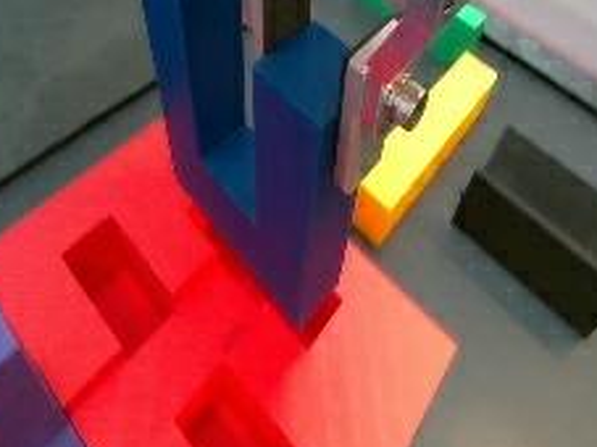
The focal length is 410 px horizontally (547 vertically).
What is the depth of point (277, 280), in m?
0.193
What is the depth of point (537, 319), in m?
0.319
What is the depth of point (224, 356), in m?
0.222
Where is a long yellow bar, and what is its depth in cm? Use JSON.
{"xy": [411, 159], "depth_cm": 33.7}
